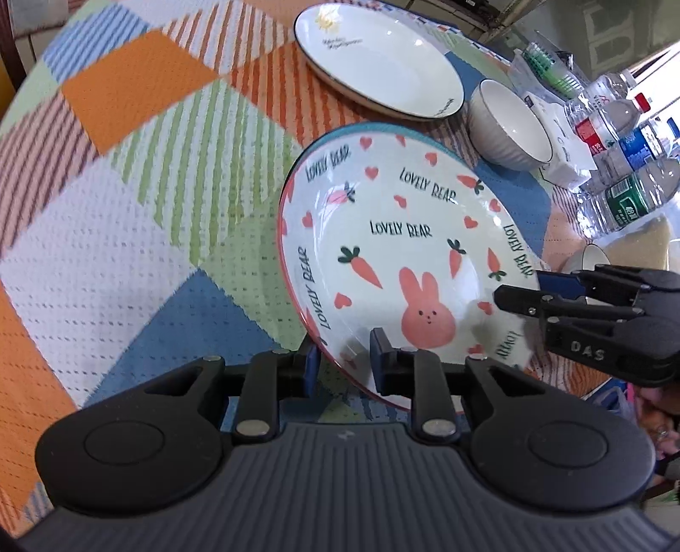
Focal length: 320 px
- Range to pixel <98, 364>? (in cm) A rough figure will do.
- Approximately 14 centimeters.
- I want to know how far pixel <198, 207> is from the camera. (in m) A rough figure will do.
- 0.19 meters or so.
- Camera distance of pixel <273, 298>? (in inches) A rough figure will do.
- That's 8 inches.
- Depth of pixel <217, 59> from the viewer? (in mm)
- Roughly 238 millimeters from the viewpoint.
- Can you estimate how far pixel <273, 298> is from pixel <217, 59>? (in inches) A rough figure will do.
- Approximately 9 inches.
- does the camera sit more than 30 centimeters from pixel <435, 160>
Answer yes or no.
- no
